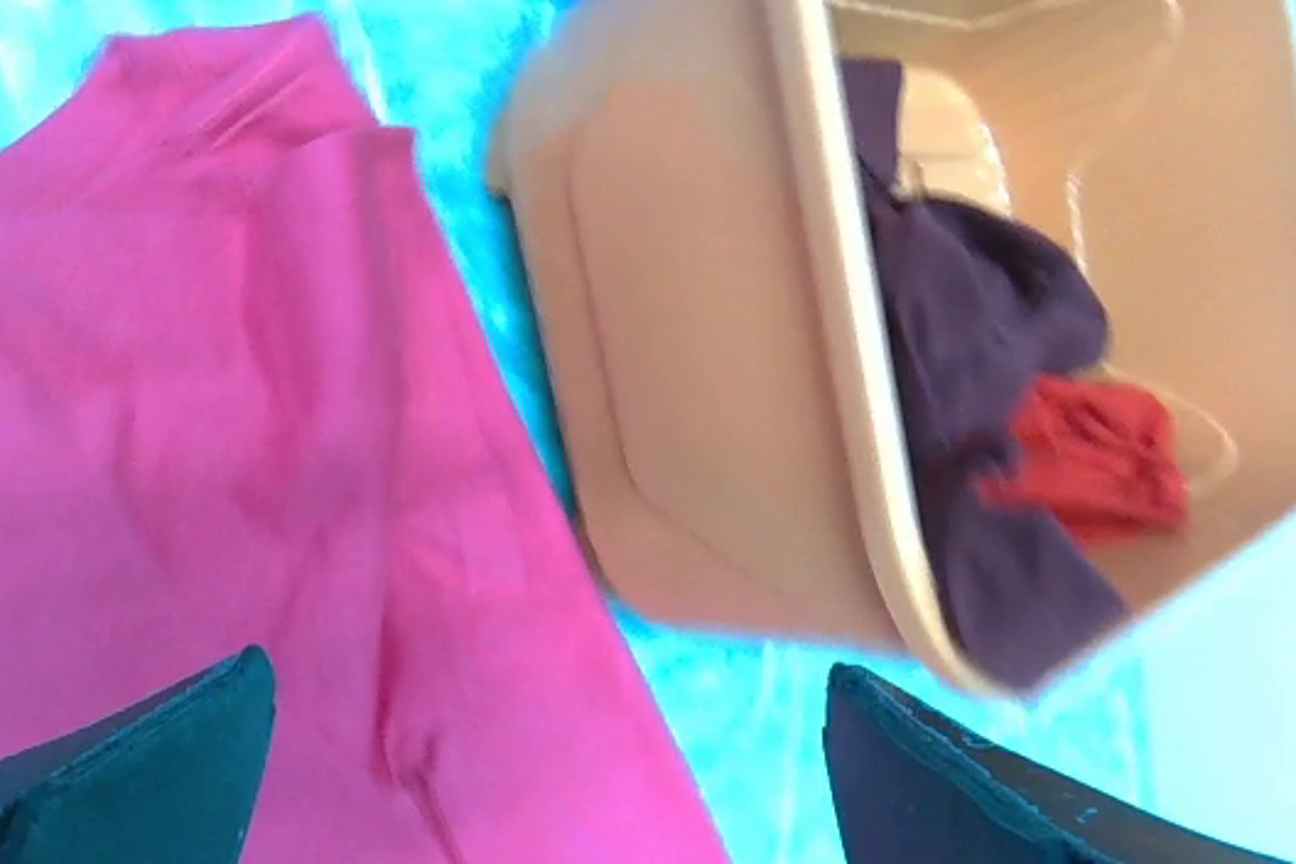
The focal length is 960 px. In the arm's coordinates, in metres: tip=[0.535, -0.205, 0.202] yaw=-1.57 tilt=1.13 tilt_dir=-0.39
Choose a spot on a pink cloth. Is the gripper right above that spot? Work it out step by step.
Pink cloth: pixel (153, 398)
Where the gripper would land: (195, 670)
Offset right in the picture: about -0.017 m
Offset up in the picture: about 0.081 m
Picture right, in the arm's axes = (cos(yaw), sin(yaw)) = (cos(-1.57), sin(-1.57)) = (0.001, -1.000)
Picture up, in the arm's axes = (-sin(yaw), cos(yaw)) = (1.000, 0.001)
Move = offset right * picture right + offset up * picture up = -0.017 * (0.001, -1.000) + 0.081 * (1.000, 0.001) = (0.081, 0.017) m
New position = tip + move = (0.535, -0.205) + (0.081, 0.017) = (0.616, -0.188) m
Length of the move = sqrt(0.081^2 + 0.017^2) = 0.083 m
Lined up (within 0.02 m)? 0.083 >= 0.02, so no
